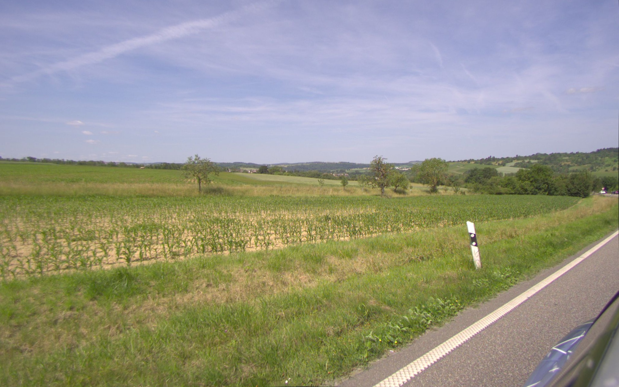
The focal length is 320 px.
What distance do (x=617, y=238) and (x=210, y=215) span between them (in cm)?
1604

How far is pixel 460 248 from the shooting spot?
8939mm

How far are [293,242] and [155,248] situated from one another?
3.63 metres

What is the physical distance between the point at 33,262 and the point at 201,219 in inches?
268

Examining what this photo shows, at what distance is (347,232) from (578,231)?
7.91 metres

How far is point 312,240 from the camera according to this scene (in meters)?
10.5

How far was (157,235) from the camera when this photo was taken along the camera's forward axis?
952cm

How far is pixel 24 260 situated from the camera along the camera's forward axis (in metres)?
7.32

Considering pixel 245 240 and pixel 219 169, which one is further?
pixel 219 169

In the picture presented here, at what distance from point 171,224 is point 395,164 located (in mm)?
43763

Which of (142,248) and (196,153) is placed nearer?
(142,248)

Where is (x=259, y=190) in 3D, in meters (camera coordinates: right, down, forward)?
(-6.72, 0.06, 46.35)

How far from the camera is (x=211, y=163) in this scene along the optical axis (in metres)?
38.0

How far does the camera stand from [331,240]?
977cm

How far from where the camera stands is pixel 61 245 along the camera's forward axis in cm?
813

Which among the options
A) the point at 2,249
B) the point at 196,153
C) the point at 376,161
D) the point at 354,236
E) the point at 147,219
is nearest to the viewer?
the point at 2,249

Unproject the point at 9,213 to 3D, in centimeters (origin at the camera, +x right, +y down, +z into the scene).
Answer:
(-1268, 95, 1372)

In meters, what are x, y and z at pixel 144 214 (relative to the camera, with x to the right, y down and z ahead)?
(-7.66, 1.13, 15.27)

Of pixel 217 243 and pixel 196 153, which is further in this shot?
pixel 196 153

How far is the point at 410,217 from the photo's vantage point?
1831 cm

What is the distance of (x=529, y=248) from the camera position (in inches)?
314

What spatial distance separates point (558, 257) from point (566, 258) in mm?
200

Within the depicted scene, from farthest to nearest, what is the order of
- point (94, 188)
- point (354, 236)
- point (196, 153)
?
point (196, 153) → point (94, 188) → point (354, 236)
